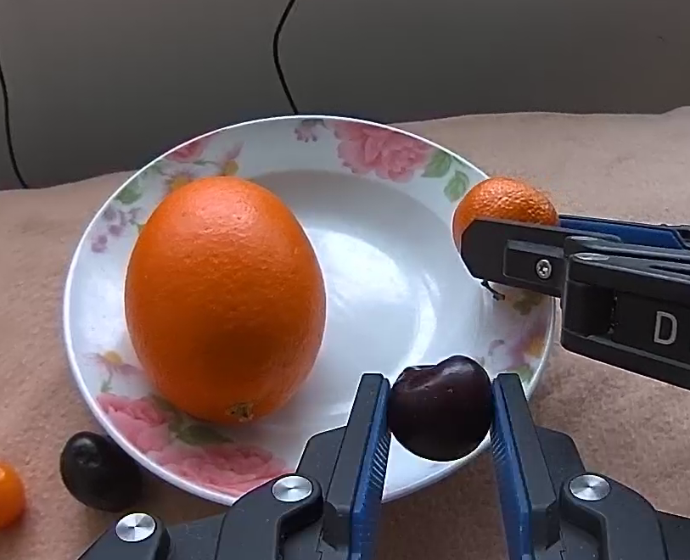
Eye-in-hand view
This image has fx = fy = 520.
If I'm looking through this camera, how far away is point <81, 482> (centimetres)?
Maybe 13.7 cm.
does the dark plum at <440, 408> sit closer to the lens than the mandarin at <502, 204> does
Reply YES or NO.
YES.
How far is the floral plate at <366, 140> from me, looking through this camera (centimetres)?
Maybe 23.5 cm.
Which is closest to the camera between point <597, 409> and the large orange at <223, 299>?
The large orange at <223, 299>, by the look of it.
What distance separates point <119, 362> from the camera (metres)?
0.161 m.
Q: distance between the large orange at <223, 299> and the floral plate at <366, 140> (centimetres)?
My estimate is 12.9 cm.
